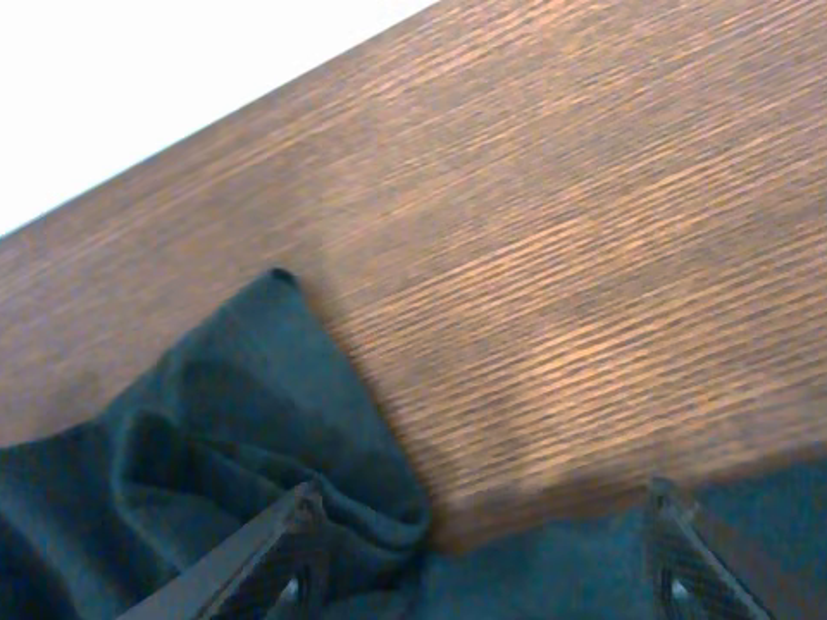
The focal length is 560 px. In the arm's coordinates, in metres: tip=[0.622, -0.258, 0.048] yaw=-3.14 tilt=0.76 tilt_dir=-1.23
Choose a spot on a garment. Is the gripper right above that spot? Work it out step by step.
Garment: pixel (80, 514)
Where the gripper would land: (538, 493)
Error right in the picture ≈ -0.137 m
Error up in the picture ≈ -0.011 m
Picture right, in the arm's axes = (cos(yaw), sin(yaw)) = (cos(-3.14), sin(-3.14)) = (-1.000, -0.002)
Picture up, in the arm's axes = (-sin(yaw), cos(yaw)) = (0.002, -1.000)
Move = error right * picture right + error up * picture up = -0.137 * (-1.000, -0.002) + (-0.011) * (0.002, -1.000) = (0.137, 0.011) m
New position = tip + move = (0.622, -0.258) + (0.137, 0.011) = (0.759, -0.247) m
Length of the move = sqrt(0.137^2 + 0.011^2) = 0.137 m
Lined up (within 0.02 m)? 0.137 >= 0.02, so no
